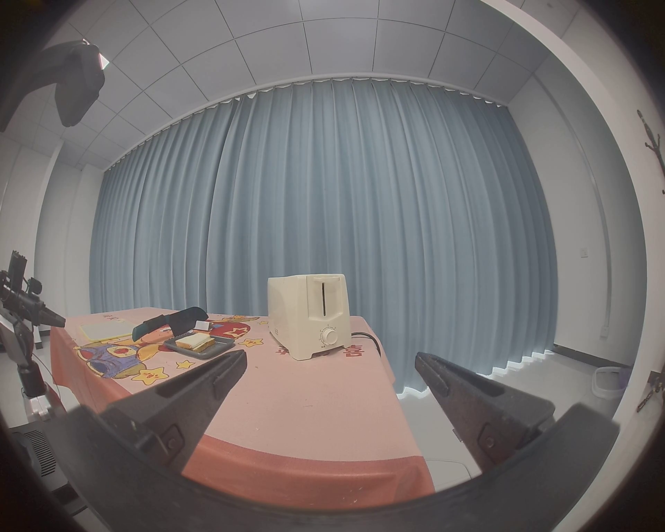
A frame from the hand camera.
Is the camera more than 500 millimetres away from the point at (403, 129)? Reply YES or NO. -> YES.
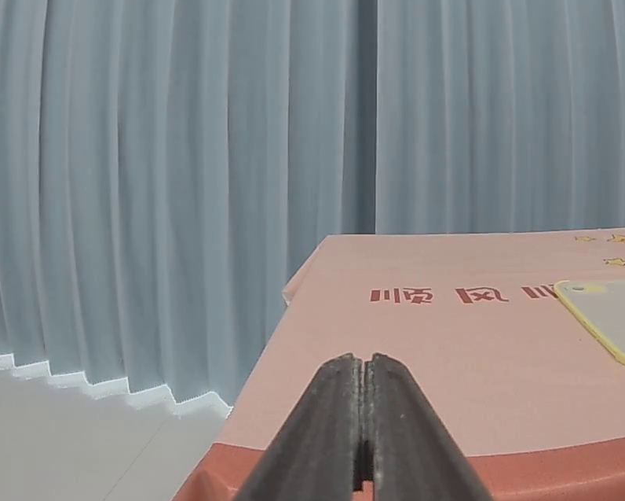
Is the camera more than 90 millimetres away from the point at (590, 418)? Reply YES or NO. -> YES.
